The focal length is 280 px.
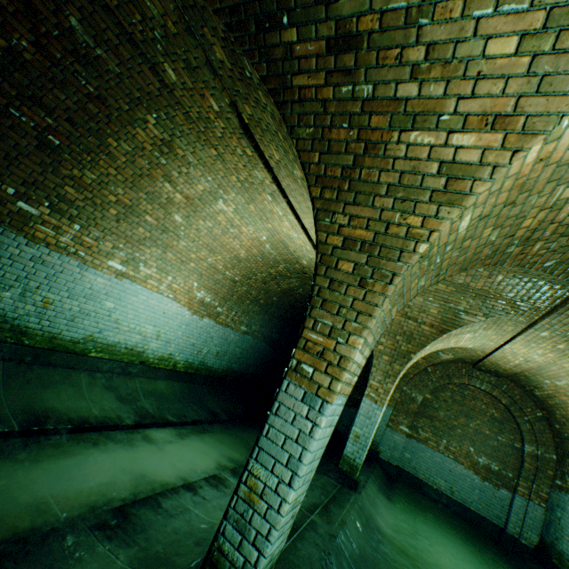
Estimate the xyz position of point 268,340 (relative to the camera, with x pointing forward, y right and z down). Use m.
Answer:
(11.54, -0.63, 2.29)

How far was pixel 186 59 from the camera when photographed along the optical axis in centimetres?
300

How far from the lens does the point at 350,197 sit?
2.35 metres

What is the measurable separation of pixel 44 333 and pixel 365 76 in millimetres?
5964

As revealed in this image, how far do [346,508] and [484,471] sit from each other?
23.3ft

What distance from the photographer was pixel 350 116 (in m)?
2.18

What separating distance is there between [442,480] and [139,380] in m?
10.1

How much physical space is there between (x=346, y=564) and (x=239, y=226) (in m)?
6.05

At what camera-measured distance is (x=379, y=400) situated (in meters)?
6.48

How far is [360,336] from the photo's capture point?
2.22m

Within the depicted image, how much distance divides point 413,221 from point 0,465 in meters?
4.92

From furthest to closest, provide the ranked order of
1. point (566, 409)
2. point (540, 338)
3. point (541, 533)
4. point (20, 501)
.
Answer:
point (541, 533) → point (566, 409) → point (540, 338) → point (20, 501)

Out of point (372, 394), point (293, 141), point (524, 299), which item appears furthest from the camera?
point (372, 394)

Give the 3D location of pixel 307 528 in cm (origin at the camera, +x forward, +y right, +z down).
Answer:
(387, 31, 332)

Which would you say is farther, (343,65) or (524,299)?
(524,299)

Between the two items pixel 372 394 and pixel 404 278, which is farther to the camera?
pixel 372 394

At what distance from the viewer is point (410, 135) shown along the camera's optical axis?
2010 millimetres

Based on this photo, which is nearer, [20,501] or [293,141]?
[293,141]

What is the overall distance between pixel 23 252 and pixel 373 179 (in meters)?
5.11

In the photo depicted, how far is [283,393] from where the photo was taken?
2.32 meters

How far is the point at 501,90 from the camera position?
167cm

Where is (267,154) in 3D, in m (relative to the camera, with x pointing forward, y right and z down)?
(4.06, -0.25, -1.86)

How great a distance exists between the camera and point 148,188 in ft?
16.8
